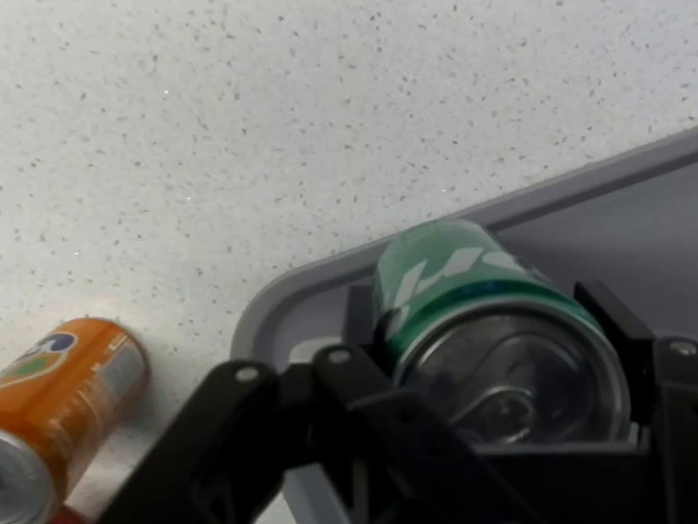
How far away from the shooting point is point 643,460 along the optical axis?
9.4 centimetres

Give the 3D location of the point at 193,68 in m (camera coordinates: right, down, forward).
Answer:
(-0.075, -0.093, 0.285)

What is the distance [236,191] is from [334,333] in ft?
0.301

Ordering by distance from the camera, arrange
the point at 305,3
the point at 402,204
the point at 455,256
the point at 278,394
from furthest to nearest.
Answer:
the point at 402,204 > the point at 305,3 > the point at 455,256 > the point at 278,394

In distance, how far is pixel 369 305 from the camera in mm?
150

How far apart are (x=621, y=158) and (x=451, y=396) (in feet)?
0.663

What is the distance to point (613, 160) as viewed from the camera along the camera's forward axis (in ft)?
0.949

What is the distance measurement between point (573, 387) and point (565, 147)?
18.4cm

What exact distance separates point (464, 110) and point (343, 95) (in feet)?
0.197

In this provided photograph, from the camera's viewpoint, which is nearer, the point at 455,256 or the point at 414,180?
the point at 455,256

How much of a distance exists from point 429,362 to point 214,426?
0.057 m

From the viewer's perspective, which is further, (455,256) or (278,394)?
(455,256)

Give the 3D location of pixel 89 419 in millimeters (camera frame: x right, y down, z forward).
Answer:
(-113, 68, 260)

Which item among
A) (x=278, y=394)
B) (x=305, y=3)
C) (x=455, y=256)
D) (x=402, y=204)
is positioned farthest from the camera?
(x=402, y=204)

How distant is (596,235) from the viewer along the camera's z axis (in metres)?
0.306

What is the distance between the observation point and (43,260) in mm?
313

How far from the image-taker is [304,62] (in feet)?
0.928

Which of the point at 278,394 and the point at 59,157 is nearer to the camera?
the point at 278,394

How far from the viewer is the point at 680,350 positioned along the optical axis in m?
0.122

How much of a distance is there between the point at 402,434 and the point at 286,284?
0.724 ft

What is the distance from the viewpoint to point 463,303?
14.1 cm

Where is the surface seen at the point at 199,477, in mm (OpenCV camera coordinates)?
(-23, 33, 91)

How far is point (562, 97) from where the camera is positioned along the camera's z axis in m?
0.286
